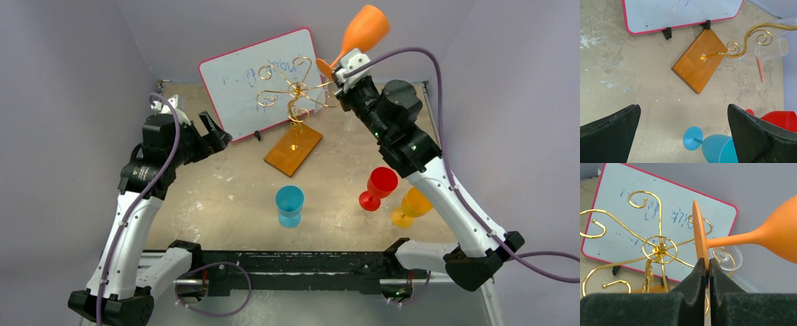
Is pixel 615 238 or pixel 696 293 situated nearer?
pixel 696 293

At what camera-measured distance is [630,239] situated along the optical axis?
56.7 cm

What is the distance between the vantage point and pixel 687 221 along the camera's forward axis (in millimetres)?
563

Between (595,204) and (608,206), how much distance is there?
0.036 metres

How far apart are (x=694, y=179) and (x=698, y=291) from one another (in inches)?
23.11

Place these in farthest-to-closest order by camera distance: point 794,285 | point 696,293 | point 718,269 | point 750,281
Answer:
point 750,281, point 794,285, point 718,269, point 696,293

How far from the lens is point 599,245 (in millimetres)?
567

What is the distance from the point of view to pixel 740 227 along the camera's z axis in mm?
607

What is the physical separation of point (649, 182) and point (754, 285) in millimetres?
547

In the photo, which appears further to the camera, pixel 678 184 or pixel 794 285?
pixel 794 285

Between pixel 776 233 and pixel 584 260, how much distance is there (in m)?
0.594

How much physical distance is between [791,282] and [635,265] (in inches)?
21.19

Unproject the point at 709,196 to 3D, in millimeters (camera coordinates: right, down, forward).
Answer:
(68, -148, 549)

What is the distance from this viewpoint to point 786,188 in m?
0.467

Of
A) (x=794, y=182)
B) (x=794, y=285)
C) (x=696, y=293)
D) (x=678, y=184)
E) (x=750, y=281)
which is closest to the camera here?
(x=696, y=293)

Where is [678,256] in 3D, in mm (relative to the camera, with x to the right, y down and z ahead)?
(-29, 38, 584)

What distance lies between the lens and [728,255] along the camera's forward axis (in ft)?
1.046

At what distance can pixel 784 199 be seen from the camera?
483mm

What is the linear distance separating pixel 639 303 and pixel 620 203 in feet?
1.835

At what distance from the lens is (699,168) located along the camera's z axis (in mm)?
584

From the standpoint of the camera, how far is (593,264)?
586 millimetres

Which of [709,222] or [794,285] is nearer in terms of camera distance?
[709,222]

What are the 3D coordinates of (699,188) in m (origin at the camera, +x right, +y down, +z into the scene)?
(0.039, -0.195, 0.618)
